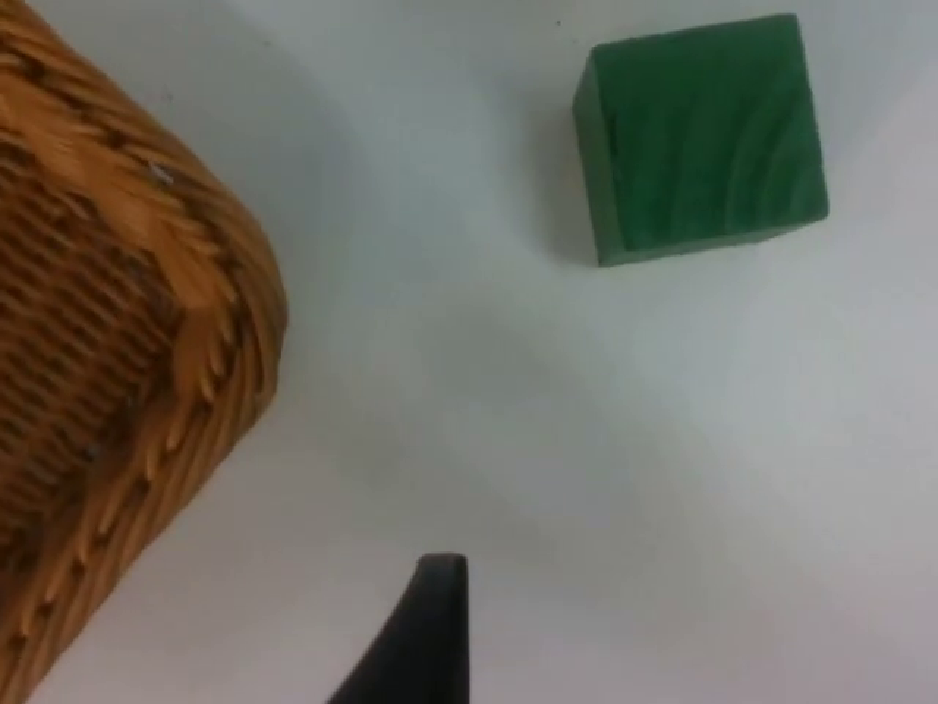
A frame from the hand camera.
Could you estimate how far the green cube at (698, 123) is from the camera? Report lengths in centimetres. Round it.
21 centimetres

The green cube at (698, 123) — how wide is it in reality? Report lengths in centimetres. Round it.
6 centimetres

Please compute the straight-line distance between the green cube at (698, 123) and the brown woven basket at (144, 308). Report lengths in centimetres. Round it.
15 centimetres

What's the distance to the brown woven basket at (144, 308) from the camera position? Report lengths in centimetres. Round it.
25 centimetres

